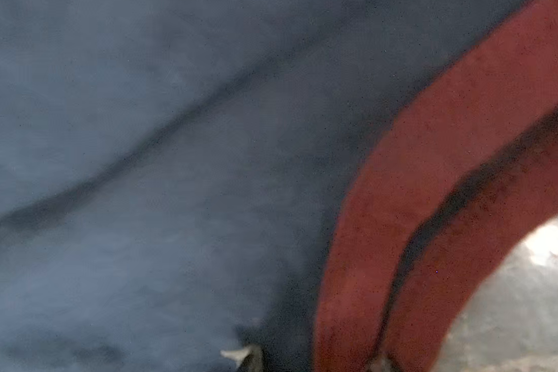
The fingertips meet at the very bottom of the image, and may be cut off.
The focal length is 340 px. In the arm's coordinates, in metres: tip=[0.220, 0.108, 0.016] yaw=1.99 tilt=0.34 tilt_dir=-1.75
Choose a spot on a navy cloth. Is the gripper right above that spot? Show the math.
Navy cloth: at (143, 51)
Going straight down, the gripper lands at: (317, 369)
Error right in the picture ~ -0.040 m
Error up in the picture ~ 0.078 m
Picture right, in the arm's axes = (cos(yaw), sin(yaw)) = (cos(1.99), sin(1.99)) = (-0.407, 0.913)
Picture up, in the arm's axes = (-sin(yaw), cos(yaw)) = (-0.913, -0.407)
Move = error right * picture right + error up * picture up = -0.040 * (-0.407, 0.913) + 0.078 * (-0.913, -0.407) = (-0.055, -0.068) m
New position = tip + move = (0.220, 0.108) + (-0.055, -0.068) = (0.165, 0.040) m
Length of the move = sqrt((-0.055)**2 + (-0.068)**2) = 0.087 m
Lined up (within 0.02 m)? 0.087 >= 0.02, so no
